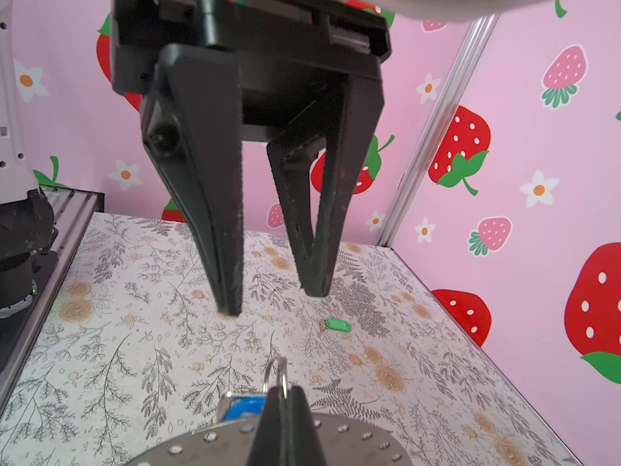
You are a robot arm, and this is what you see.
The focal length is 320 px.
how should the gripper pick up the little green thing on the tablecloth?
Come down from above with the jaws nearly closed, pinch it gently across its narrow side and avoid snagging the cloth.

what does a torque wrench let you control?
How tightly a fastener is turned.

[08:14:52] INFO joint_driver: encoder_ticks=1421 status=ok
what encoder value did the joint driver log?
1421 ticks

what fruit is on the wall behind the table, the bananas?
No, they're strawberries.

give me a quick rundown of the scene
A dark two-jaw gripper hangs open over a table with a pale cloth printed with ferns and flowers. A small green item lies on the cloth, and something blue is partly hidden behind a grey rounded part in the foreground. The walls behind are pink with a fruit and daisy print, and part of another machine shows at the left edge.

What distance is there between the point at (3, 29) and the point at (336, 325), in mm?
542 mm.

